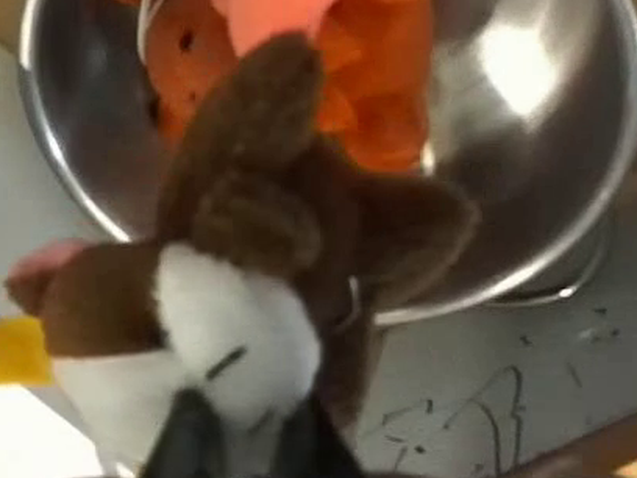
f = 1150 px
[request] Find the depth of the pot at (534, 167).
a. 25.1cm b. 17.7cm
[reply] a. 25.1cm
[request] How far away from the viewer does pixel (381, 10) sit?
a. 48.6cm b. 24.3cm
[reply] b. 24.3cm
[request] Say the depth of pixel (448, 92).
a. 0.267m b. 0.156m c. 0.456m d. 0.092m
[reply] a. 0.267m
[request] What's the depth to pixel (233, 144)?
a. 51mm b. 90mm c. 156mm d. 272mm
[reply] c. 156mm
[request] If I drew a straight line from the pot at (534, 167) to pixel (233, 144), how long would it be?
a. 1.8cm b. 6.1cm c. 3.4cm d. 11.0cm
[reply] d. 11.0cm
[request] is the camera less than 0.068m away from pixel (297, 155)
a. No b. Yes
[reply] a. No
